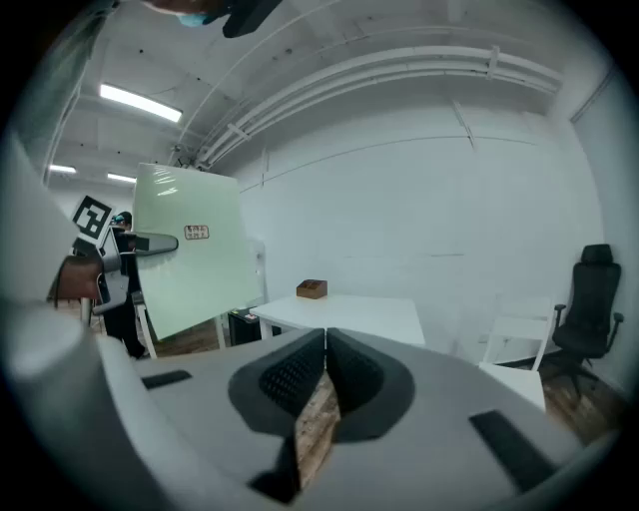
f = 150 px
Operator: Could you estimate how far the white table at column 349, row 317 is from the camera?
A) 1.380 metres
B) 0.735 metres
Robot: B)
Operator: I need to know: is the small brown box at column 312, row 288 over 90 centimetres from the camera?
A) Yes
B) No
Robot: A)
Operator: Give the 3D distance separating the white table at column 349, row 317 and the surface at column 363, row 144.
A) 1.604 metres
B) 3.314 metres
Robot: A)
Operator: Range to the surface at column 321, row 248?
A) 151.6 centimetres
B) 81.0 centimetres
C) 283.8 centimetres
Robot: A)
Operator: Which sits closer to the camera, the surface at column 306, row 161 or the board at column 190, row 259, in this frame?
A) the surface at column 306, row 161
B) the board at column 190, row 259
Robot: B)
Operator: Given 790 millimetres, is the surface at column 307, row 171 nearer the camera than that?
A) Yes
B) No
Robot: B)
